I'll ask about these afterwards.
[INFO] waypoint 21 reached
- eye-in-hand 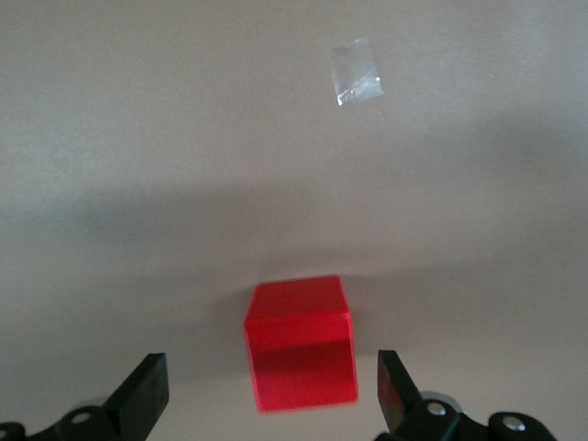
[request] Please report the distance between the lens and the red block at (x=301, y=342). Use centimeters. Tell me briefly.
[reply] Approximately 16.2 cm.
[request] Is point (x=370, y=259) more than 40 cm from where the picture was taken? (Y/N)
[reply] N
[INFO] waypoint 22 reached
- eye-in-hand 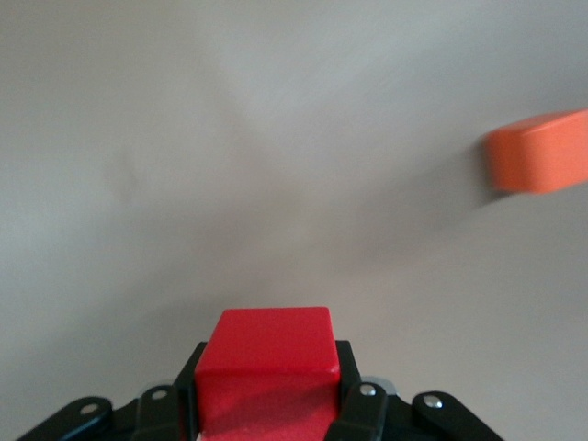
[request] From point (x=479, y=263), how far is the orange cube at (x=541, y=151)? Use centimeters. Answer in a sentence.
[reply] I get 10.5 cm.
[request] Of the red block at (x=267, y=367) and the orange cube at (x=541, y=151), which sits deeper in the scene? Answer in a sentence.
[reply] It's the orange cube.
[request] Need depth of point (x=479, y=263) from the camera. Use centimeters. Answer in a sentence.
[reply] Its depth is about 30.9 cm.
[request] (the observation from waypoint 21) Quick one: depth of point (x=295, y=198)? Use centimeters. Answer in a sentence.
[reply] The depth is 19.3 cm.
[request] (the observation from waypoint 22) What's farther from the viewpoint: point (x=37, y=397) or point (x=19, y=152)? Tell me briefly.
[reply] point (x=37, y=397)
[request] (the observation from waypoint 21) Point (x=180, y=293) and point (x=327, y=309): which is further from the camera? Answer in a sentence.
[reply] It would be point (x=180, y=293).
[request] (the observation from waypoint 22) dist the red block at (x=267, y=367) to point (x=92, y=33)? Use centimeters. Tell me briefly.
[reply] About 25.1 cm.
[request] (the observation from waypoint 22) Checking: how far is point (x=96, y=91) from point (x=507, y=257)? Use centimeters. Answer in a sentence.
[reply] They're about 35.4 cm apart.
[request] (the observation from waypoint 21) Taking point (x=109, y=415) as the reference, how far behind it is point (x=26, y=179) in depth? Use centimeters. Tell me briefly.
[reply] Just about 7.9 cm.
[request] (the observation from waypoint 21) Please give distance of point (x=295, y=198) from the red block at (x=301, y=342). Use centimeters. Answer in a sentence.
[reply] That's roughly 7.4 cm.
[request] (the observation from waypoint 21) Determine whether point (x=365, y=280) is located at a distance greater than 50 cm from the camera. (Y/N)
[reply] N
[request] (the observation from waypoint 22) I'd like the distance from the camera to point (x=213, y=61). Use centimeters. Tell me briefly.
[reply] About 25.2 cm from the camera.
